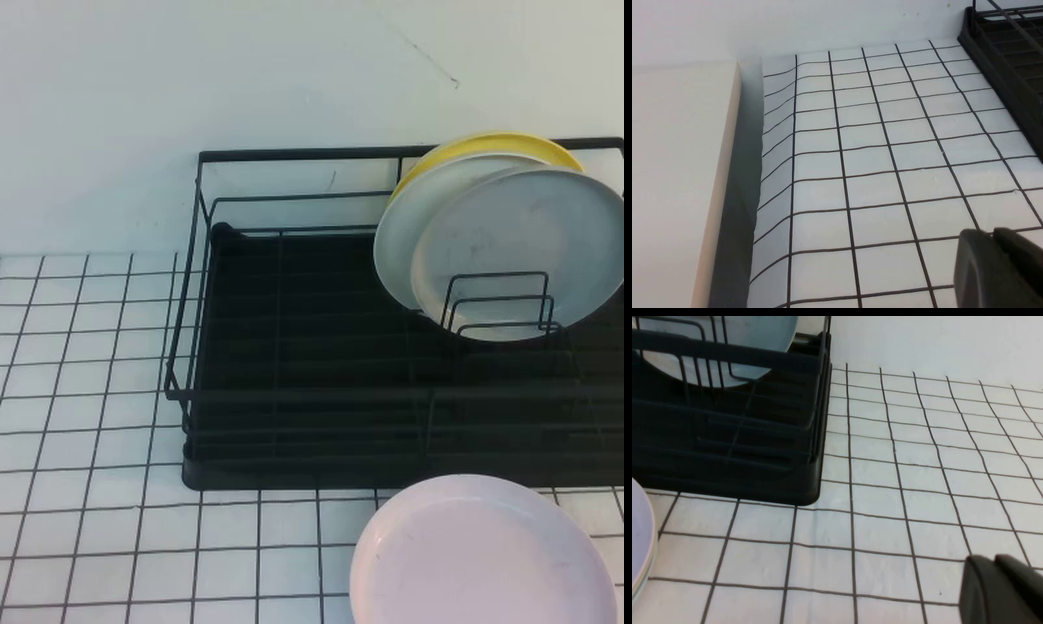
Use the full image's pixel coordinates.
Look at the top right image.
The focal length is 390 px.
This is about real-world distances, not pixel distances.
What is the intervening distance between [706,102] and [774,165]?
14.3 cm

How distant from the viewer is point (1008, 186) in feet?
1.02

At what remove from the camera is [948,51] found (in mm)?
494

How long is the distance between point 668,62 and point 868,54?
0.26 metres

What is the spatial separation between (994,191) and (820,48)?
312 mm

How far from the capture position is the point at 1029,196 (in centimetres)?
30.1

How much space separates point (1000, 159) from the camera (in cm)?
33.5

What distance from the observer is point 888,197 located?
31.1cm

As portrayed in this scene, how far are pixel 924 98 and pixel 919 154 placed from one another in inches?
3.73

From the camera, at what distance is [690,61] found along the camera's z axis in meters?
0.52

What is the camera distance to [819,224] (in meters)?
0.30

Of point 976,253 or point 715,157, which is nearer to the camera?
point 976,253

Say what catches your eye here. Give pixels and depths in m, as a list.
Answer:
- pale block (677, 180): 0.350 m

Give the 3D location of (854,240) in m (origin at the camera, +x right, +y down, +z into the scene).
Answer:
(0.011, 0.060, 0.282)

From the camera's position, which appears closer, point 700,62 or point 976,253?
point 976,253

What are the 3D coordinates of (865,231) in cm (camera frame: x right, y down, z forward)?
(1.9, 5.5, 28.7)

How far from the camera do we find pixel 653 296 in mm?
262

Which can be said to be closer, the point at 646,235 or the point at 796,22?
the point at 646,235
